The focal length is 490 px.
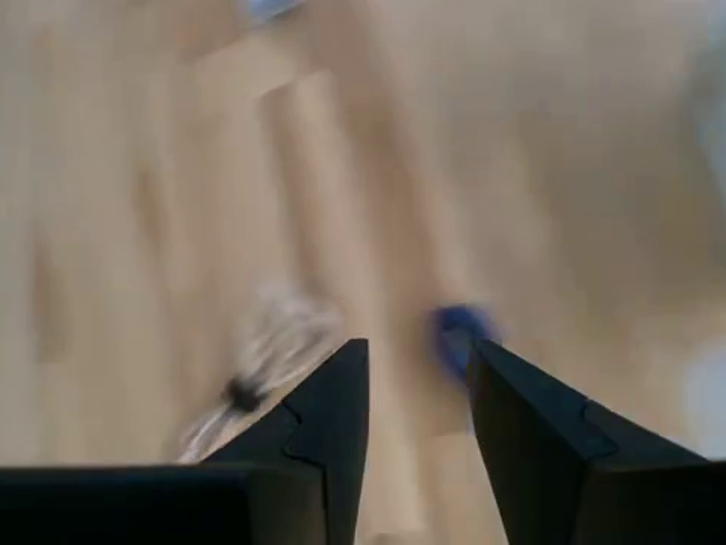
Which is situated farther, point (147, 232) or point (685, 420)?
point (147, 232)

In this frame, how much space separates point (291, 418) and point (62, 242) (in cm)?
36.1

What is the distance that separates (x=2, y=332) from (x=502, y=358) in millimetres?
410

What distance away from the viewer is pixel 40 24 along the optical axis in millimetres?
376

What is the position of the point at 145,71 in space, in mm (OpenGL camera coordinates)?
(-152, 141, -345)

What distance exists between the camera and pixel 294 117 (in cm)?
31.0

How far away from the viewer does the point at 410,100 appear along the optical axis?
0.289m

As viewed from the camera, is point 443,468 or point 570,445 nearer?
point 570,445

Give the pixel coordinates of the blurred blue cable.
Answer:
[456, 339]

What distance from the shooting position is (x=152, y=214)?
0.338 meters

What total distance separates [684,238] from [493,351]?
0.206m

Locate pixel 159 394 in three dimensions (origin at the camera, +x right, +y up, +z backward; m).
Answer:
(-0.136, -0.081, -0.331)

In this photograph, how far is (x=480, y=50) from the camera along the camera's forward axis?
0.912 ft

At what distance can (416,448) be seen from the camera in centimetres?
28.0

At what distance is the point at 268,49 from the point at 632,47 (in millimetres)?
216

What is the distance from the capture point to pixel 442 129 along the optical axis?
0.283m

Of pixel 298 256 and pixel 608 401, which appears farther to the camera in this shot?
pixel 298 256

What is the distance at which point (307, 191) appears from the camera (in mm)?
306
